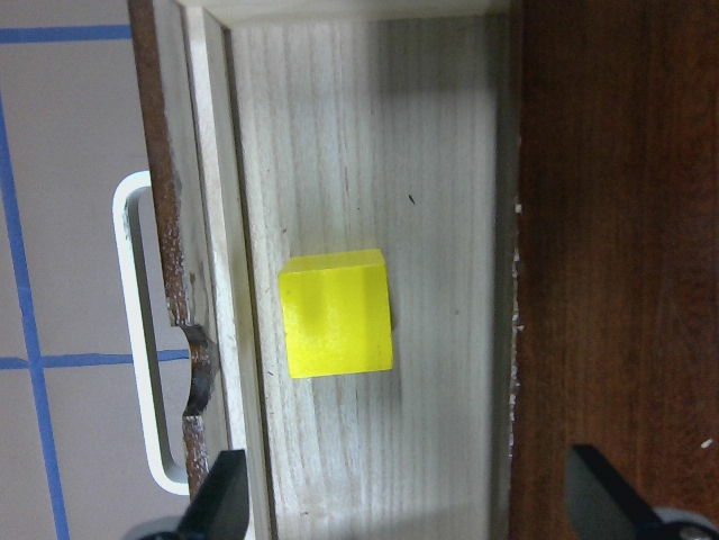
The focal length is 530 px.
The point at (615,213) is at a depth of 20cm.
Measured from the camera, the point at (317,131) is 26cm away.
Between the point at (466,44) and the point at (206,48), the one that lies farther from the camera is the point at (466,44).
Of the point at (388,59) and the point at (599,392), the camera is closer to the point at (599,392).
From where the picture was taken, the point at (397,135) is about 26cm away.
